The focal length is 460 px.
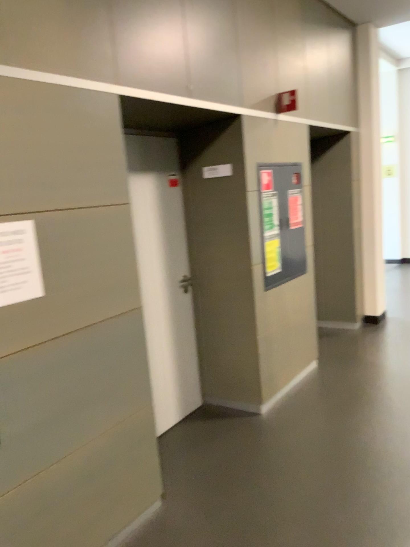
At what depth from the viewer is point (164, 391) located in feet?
10.3

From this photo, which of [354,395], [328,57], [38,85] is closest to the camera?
[38,85]

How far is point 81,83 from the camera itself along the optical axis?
6.20 feet

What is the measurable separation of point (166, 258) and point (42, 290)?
1424 mm

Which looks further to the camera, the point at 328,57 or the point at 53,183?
the point at 328,57

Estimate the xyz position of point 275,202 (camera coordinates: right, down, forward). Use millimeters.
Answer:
(520, -469, 3342)

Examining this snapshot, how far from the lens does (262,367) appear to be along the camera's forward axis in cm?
326

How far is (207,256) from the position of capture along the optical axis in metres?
3.34

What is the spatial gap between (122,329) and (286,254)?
69.4 inches

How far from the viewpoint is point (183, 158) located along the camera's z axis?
3.22 metres

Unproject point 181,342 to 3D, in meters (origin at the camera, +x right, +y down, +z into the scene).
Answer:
(-0.16, 0.53, 3.29)

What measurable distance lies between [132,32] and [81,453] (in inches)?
74.9

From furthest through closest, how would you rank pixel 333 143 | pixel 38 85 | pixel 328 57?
pixel 333 143 > pixel 328 57 > pixel 38 85

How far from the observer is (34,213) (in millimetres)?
1742

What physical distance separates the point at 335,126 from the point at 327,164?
62cm

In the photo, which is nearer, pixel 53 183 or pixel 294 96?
pixel 53 183

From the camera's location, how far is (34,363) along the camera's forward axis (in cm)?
176

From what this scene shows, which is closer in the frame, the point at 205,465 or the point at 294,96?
the point at 205,465

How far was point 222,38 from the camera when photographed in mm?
2744

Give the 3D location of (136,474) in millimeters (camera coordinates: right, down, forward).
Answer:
(-329, 1009, 2240)

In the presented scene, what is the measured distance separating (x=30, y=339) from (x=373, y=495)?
1884 millimetres

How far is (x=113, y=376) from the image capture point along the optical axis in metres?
2.09

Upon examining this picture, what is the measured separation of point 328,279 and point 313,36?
2.40m
